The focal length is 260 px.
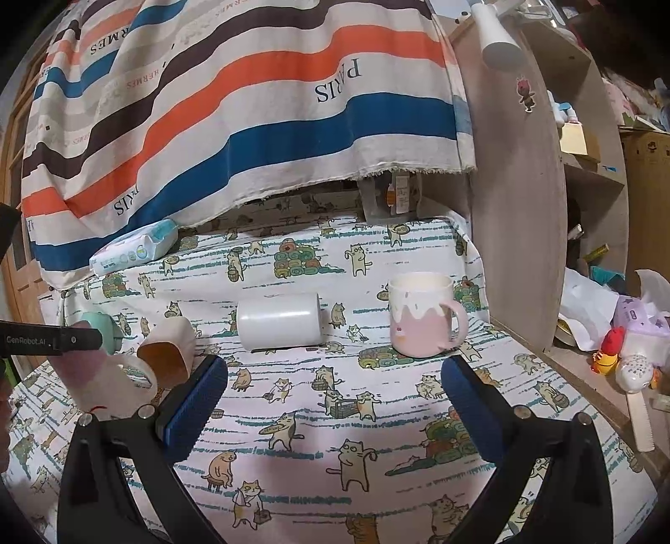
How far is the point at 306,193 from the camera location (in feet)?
1.744

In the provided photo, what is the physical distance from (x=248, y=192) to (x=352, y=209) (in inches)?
9.49

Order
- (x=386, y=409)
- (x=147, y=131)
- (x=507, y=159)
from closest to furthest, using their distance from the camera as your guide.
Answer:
(x=386, y=409)
(x=507, y=159)
(x=147, y=131)

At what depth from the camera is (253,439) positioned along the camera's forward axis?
19.4 cm

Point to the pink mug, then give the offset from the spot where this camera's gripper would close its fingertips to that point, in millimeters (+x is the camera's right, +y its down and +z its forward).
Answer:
(421, 319), offset (97, 6, 151)

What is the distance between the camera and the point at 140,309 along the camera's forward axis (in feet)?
1.333

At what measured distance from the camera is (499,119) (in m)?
0.249

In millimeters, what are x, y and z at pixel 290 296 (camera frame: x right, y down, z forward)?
(-60, 19, 349)

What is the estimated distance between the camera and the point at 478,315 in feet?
1.275

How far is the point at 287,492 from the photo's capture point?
0.464ft

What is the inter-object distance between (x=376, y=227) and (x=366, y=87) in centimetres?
22.0

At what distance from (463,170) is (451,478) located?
0.389 metres

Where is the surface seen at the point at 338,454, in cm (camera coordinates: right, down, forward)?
(0.2, 14.1, 17.7)

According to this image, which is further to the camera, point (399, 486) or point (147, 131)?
point (147, 131)

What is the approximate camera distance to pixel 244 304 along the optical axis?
338 mm

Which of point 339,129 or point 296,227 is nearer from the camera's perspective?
point 339,129

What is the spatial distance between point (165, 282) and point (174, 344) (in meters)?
0.179

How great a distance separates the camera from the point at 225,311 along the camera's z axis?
1.385 feet
